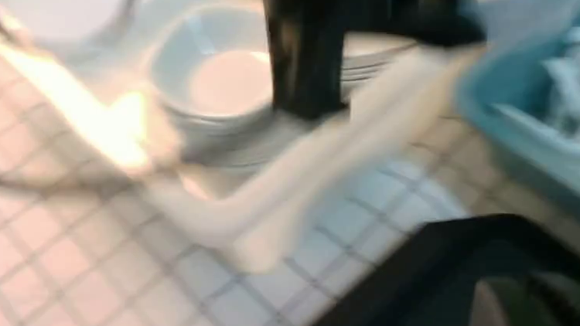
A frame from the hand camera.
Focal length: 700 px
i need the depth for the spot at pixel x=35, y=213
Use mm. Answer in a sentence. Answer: In this image, the depth of the spot at pixel x=35, y=213 is roughly 616 millimeters.
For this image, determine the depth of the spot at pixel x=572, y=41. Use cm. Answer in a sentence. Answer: From the viewpoint of this photo, the spot at pixel x=572, y=41 is 60.2 centimeters away.
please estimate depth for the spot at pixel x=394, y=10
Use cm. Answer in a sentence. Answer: In this image, the depth of the spot at pixel x=394, y=10 is roughly 27.4 centimeters.
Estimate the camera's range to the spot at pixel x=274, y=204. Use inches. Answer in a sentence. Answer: The camera sees the spot at pixel x=274, y=204 at a depth of 17.4 inches.
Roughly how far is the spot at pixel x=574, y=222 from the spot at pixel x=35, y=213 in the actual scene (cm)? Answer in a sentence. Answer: The actual distance between the spot at pixel x=574, y=222 and the spot at pixel x=35, y=213 is close to 44.8 centimeters.
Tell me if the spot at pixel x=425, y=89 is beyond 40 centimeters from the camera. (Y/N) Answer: Y
